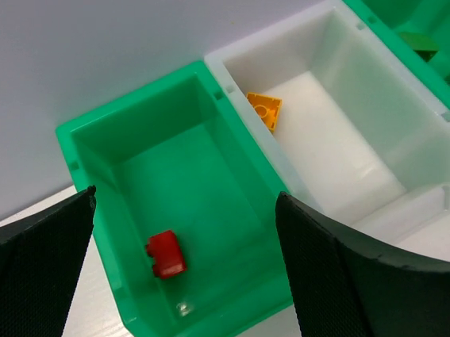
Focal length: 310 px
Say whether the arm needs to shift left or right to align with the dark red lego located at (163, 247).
My answer: left.

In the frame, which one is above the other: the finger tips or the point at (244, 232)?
The finger tips appear above the point at (244, 232) in the frame.

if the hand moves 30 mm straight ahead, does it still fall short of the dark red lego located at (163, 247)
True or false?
false

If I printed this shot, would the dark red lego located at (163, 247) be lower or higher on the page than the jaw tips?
The dark red lego located at (163, 247) is lower in the shot.

